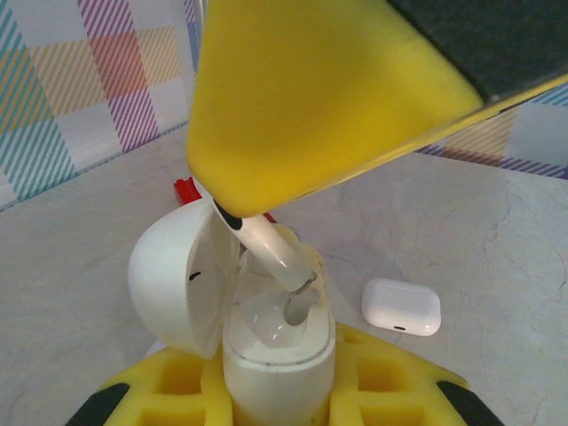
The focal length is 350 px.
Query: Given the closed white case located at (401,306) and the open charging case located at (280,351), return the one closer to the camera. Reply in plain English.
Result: Of the closed white case located at (401,306) and the open charging case located at (280,351), the camera is closer to the open charging case.
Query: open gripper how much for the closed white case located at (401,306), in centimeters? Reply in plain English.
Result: The estimated width of the closed white case located at (401,306) is 4.0cm.
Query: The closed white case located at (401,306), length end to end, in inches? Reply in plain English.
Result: At full length, the closed white case located at (401,306) measures close to 2.3in.
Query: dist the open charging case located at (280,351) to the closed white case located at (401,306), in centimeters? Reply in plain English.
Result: The estimated distance from the closed white case located at (401,306) to the open charging case located at (280,351) is 23.6cm.
